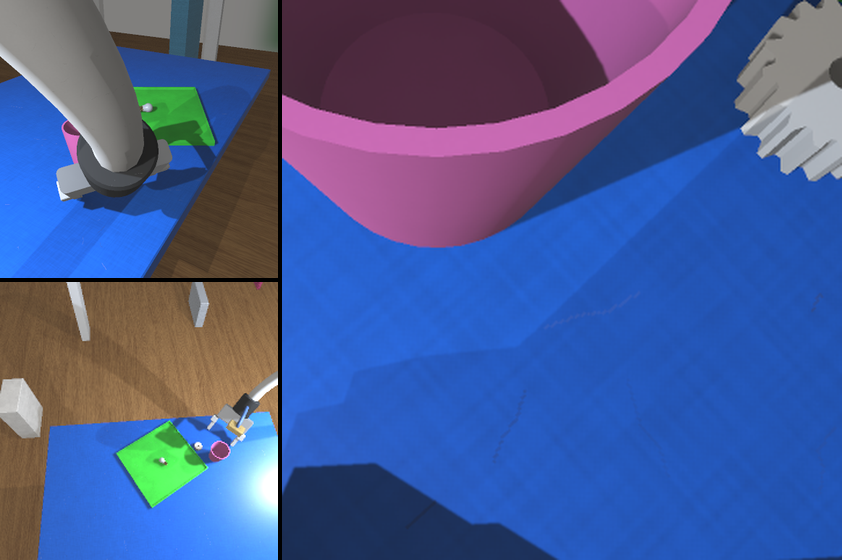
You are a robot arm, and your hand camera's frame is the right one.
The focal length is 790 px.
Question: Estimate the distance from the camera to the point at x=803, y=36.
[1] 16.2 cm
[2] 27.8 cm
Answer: 1

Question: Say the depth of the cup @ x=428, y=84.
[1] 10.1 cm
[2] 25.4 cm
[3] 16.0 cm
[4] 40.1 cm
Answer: 3

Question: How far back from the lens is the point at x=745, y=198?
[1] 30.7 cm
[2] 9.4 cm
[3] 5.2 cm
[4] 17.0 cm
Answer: 4

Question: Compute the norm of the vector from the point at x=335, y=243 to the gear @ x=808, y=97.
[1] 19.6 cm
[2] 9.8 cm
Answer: 2

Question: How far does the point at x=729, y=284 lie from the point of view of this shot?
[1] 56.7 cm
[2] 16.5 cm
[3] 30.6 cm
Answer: 2

